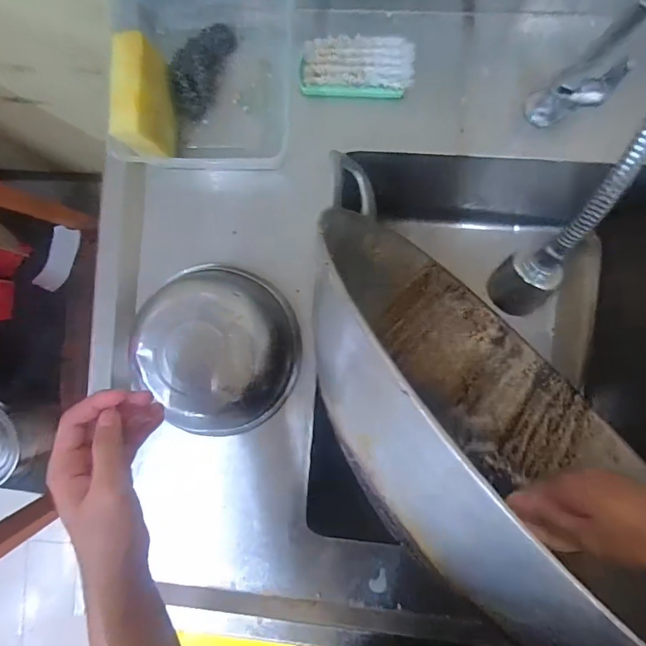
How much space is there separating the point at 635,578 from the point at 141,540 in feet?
1.566

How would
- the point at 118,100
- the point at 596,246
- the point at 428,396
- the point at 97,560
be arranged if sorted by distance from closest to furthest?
1. the point at 97,560
2. the point at 118,100
3. the point at 428,396
4. the point at 596,246

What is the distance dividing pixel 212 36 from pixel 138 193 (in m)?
0.198

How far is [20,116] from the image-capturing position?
1173 mm

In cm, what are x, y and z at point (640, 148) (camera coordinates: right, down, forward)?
(19.9, -10.9, 27.4)

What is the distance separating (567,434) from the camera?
63.1 cm

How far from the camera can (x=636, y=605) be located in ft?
1.435

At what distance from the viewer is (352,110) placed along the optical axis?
1.699 ft

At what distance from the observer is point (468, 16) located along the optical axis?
1.629 ft

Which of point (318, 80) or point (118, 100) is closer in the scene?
point (118, 100)

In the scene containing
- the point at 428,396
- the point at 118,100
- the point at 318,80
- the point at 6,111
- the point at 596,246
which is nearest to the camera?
the point at 118,100

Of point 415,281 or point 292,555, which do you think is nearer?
point 292,555

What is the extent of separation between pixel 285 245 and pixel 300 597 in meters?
0.419

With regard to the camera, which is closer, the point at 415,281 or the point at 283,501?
the point at 283,501

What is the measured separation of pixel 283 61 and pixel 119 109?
0.190 m

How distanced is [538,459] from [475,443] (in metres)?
0.091

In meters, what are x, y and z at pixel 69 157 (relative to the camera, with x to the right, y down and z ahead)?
(-0.765, -0.501, 1.325)

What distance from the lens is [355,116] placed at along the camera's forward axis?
51.9 cm

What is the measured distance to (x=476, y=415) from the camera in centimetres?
64.9

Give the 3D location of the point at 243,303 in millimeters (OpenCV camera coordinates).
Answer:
(-85, -21, 470)

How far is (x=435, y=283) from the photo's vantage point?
2.197 ft

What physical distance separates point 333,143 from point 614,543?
47.1 centimetres

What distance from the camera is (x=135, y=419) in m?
0.383
